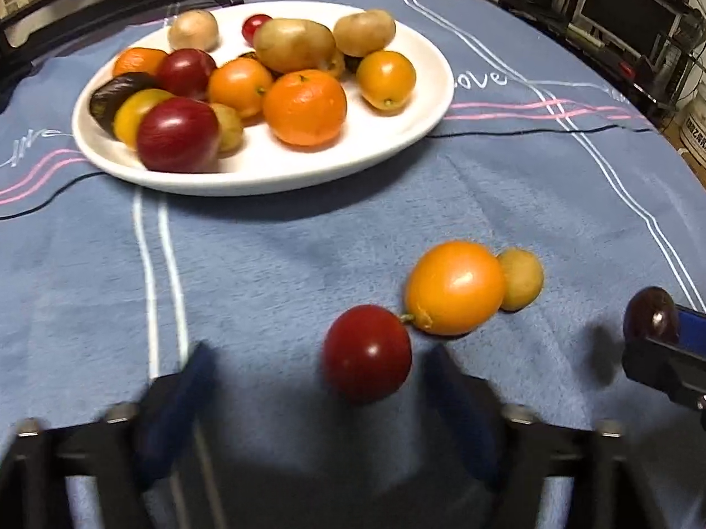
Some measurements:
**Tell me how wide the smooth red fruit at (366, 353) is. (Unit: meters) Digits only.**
0.030

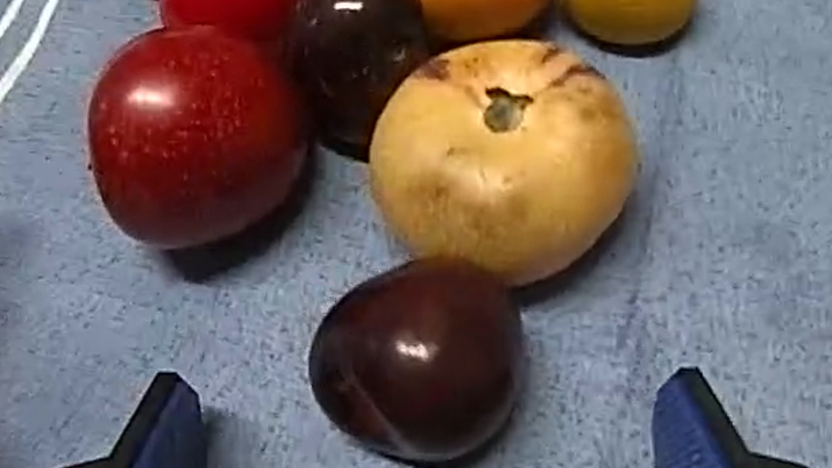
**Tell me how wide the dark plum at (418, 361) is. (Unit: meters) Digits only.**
0.029

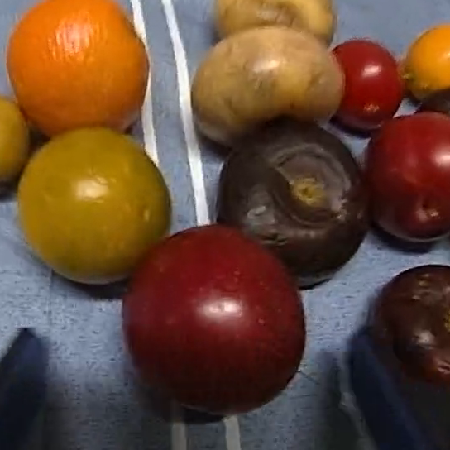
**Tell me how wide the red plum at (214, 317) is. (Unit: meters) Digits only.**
0.037

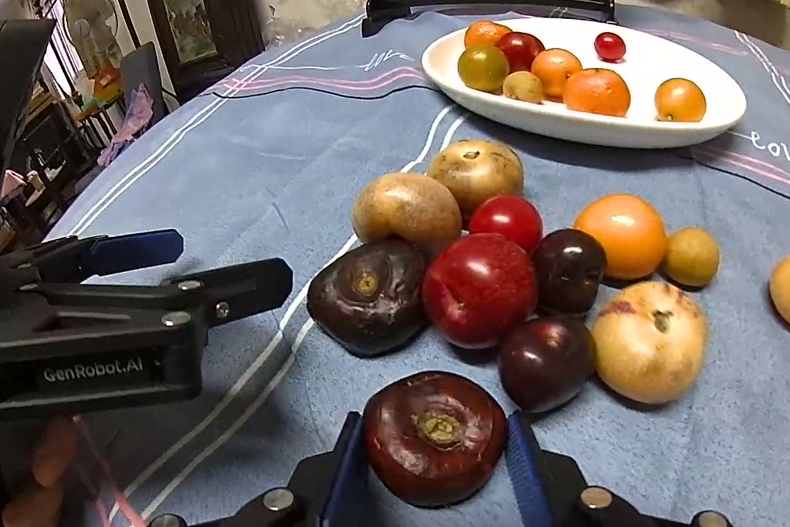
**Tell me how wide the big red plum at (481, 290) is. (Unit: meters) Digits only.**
0.038

